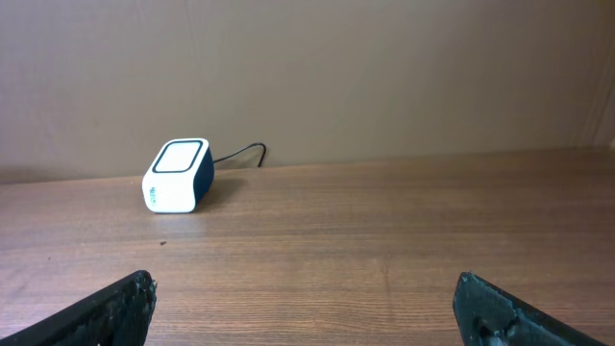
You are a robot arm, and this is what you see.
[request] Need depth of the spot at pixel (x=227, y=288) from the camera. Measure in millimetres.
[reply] 350 mm.
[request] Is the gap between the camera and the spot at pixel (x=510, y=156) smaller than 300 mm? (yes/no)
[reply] No.
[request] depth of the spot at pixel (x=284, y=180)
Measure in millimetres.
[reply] 586 mm.
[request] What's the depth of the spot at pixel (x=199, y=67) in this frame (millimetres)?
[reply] 576 mm.
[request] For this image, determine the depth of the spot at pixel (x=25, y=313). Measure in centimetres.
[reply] 34.3 cm.
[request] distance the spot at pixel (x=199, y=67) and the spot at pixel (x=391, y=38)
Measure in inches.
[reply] 13.8 in.
